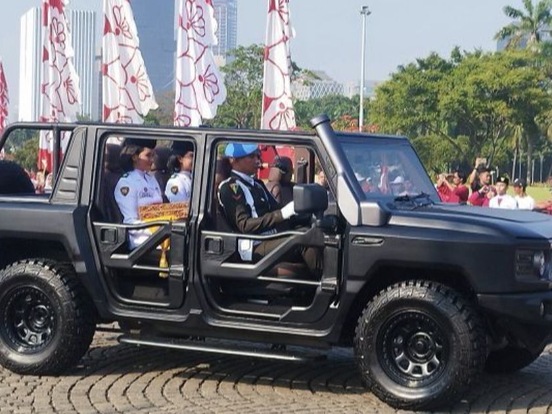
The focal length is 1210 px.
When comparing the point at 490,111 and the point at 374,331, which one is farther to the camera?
the point at 490,111

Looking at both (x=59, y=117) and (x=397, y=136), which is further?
(x=59, y=117)

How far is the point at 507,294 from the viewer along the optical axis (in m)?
8.05

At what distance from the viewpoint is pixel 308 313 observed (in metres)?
8.53

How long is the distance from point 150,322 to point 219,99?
1584cm

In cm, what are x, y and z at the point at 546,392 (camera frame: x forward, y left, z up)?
(903, -203, -139)

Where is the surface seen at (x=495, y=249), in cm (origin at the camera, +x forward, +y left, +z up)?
(800, -146, -28)

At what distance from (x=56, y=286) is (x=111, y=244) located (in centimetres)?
53

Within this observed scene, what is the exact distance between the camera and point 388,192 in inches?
347

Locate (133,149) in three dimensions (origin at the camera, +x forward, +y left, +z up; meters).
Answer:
(9.45, 1.11, 0.45)

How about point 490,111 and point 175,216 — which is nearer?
point 175,216

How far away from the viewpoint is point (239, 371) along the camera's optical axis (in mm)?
9671

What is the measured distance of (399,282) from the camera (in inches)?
333

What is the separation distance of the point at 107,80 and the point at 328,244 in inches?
675

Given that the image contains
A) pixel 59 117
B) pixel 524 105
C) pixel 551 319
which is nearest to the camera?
pixel 551 319

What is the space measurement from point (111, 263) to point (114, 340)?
2.11m

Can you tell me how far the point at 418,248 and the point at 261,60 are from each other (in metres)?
69.4

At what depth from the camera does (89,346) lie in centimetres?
948

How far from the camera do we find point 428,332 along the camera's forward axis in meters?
8.31

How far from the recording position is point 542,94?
7022cm

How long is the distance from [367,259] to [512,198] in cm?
925

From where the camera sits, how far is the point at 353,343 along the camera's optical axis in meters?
8.65

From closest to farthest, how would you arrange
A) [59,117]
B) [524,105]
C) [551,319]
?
[551,319]
[59,117]
[524,105]
